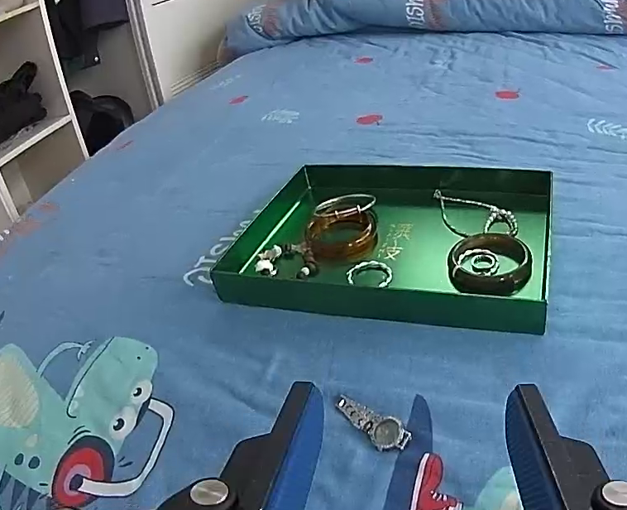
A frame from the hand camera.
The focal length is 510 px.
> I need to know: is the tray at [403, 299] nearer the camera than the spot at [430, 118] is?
yep
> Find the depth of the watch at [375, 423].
33.5 centimeters
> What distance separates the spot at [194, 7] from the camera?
172.6 centimeters
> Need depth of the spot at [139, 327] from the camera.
48.9 centimeters
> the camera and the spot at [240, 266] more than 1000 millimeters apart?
nope
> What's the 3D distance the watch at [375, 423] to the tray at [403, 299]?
10.5 centimeters
